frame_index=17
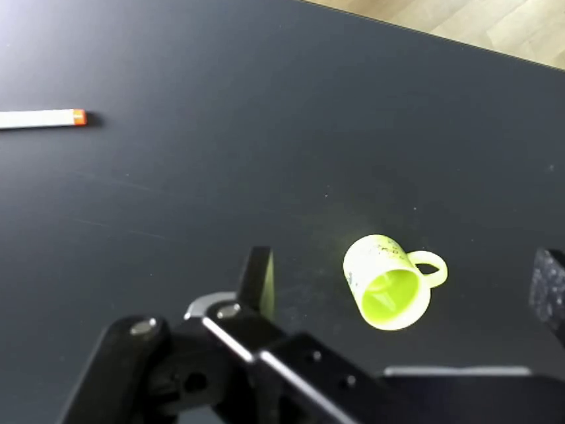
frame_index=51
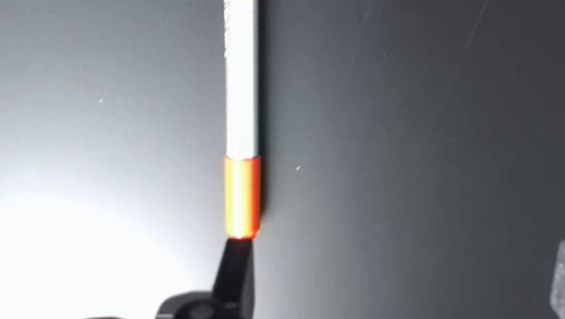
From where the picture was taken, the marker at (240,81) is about 29 centimetres away.
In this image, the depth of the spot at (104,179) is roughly 32 centimetres.
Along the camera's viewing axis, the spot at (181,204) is 32 centimetres out.
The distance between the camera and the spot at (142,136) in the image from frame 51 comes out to 31 centimetres.
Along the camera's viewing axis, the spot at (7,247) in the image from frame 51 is 33 centimetres out.
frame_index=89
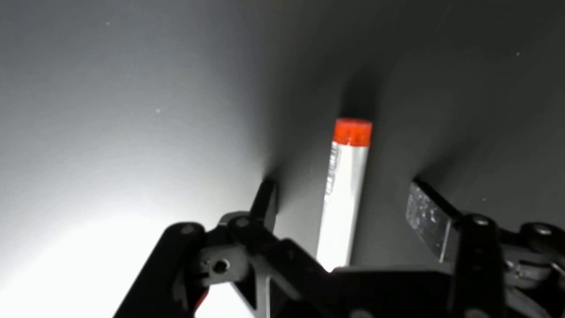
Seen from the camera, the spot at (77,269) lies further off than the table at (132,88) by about 3 centimetres.
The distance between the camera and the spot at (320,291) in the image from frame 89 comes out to 8 centimetres.
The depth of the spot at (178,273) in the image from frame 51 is 33 centimetres.
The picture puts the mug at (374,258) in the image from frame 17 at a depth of 56 centimetres.
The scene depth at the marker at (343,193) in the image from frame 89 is 15 centimetres.
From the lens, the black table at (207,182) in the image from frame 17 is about 59 centimetres away.
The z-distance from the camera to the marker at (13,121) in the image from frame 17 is 53 centimetres.
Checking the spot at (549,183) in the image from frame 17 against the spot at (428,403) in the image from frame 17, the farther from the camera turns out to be the spot at (549,183) in the image from frame 17.
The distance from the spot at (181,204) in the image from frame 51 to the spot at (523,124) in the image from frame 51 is 20 centimetres.
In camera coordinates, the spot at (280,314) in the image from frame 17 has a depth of 66 centimetres.
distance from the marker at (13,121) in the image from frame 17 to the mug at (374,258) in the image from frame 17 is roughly 42 centimetres
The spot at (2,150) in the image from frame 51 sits 31 centimetres from the camera.
